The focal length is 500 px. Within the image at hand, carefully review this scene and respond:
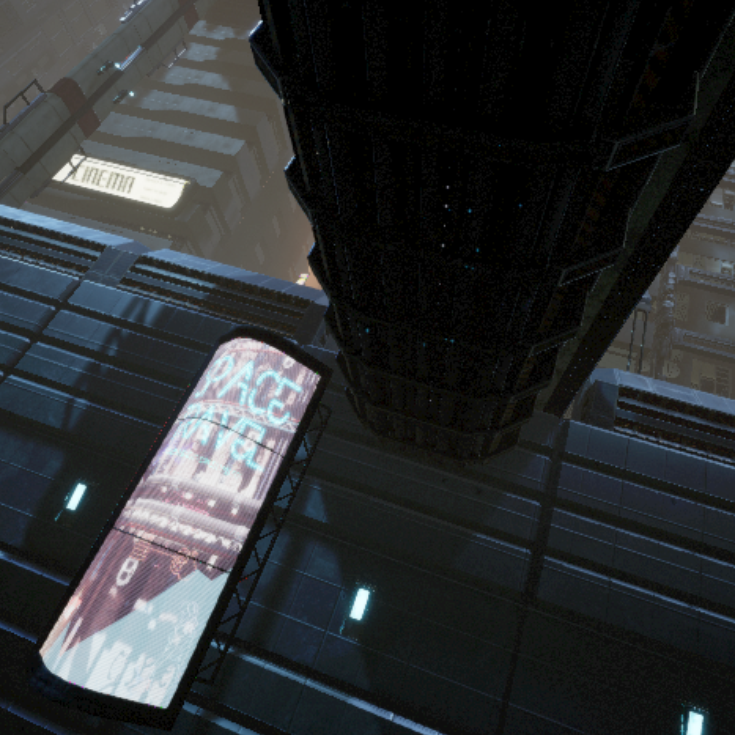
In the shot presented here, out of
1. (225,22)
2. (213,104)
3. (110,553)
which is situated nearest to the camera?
(110,553)

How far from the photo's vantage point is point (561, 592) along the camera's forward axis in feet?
28.5

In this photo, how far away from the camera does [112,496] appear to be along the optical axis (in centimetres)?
1044

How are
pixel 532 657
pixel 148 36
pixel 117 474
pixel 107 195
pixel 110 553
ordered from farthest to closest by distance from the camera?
pixel 107 195 > pixel 148 36 > pixel 117 474 > pixel 110 553 > pixel 532 657

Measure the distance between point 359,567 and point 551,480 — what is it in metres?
4.13

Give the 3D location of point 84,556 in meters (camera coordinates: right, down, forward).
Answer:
(-5.34, 3.57, 9.92)

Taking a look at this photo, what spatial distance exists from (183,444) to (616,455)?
8.78 m

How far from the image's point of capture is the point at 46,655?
8.96 meters

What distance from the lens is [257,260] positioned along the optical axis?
38.9 m

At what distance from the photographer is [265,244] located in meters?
39.7

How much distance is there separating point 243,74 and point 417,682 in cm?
4132

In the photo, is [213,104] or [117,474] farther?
[213,104]

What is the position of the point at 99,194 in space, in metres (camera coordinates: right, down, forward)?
(-15.78, -10.29, 30.88)

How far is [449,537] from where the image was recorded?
9.31 metres

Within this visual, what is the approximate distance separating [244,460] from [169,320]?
400 cm

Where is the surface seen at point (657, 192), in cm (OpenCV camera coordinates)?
(327, -197, 547)

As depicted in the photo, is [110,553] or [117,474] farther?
[117,474]

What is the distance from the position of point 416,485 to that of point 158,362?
640cm

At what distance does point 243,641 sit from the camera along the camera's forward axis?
30.1 ft

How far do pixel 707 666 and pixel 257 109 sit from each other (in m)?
39.1

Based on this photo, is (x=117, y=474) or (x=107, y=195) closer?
(x=117, y=474)

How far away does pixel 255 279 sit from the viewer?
13583 mm

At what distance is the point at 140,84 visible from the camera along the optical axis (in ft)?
124
